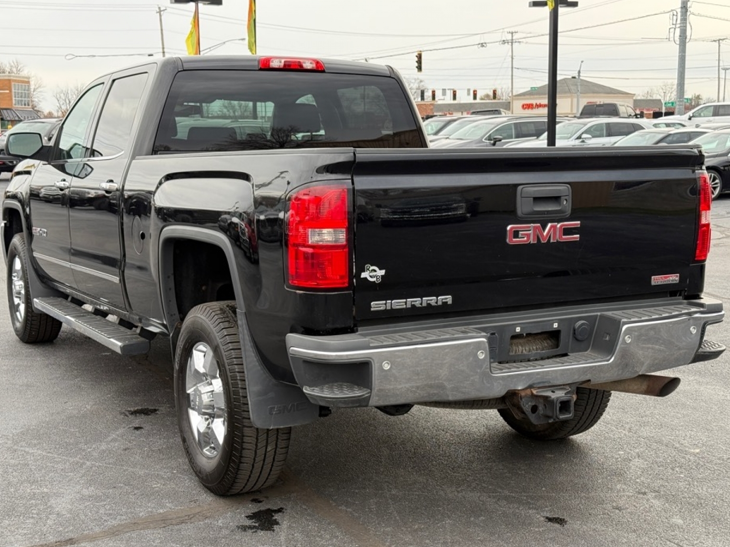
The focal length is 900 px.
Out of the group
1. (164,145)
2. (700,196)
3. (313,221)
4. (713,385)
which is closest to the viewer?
(313,221)

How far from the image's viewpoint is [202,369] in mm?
4324

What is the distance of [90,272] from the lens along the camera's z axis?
18.8 feet

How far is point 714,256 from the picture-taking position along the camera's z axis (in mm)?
12441

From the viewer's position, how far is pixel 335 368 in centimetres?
344

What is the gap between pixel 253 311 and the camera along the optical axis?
3770 millimetres

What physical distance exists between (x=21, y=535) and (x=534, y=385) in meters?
2.24

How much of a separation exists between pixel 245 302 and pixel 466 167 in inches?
42.8

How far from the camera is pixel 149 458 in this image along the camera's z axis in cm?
473

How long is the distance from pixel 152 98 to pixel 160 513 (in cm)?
237

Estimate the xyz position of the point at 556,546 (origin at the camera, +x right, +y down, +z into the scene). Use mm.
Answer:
(784, 1119, 3680)

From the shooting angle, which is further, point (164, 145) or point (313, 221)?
point (164, 145)

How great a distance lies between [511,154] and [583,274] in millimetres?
649

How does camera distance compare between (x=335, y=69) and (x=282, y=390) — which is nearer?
(x=282, y=390)

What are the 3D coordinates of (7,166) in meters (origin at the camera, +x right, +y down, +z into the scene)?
(-11.04, -3.31, 27.84)

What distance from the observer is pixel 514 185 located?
12.3 feet

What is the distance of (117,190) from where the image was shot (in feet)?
16.7

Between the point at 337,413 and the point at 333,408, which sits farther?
the point at 337,413

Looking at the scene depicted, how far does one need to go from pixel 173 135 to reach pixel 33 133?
1.96 m

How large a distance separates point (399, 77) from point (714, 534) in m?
3.47

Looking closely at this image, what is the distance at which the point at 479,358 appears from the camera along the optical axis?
353 centimetres

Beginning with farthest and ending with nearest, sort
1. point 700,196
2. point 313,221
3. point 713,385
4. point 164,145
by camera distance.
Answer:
point 713,385, point 164,145, point 700,196, point 313,221

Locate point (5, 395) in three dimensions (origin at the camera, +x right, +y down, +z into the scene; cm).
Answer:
(-235, 80, 589)
